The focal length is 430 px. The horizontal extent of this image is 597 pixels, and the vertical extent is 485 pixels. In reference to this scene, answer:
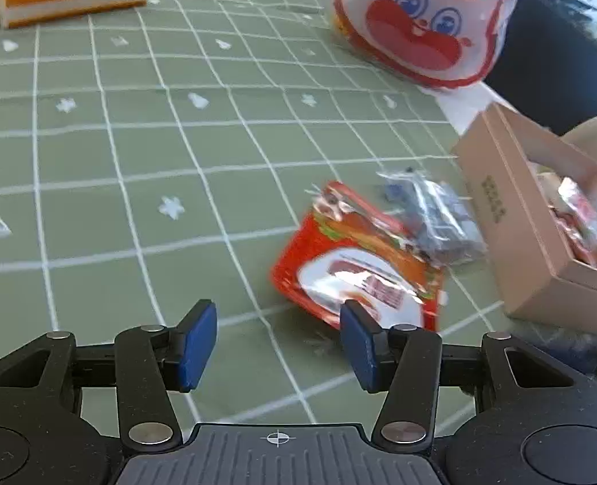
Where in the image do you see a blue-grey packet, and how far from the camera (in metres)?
(436, 211), 0.292 metres

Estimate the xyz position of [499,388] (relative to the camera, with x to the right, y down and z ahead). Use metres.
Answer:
(0.040, 0.029, 0.074)

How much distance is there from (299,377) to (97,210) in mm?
137

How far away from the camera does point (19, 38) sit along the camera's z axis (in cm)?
27.4

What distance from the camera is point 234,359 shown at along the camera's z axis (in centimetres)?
19.6

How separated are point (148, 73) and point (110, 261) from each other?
17.9cm

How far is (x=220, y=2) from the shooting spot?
16.99 inches

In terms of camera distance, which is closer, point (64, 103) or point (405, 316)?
point (405, 316)

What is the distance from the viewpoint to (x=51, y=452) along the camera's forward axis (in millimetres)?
52

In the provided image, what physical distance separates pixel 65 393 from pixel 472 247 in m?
0.284

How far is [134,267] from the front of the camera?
205mm

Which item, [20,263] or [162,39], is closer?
[20,263]

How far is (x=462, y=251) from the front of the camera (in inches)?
11.45

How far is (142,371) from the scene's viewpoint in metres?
0.079

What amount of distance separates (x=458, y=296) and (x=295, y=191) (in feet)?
0.437

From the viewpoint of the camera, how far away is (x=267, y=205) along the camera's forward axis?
0.867ft

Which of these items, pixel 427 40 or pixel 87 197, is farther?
pixel 427 40

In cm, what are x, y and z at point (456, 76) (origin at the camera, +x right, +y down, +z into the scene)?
(19.3, -19.5, 46.3)
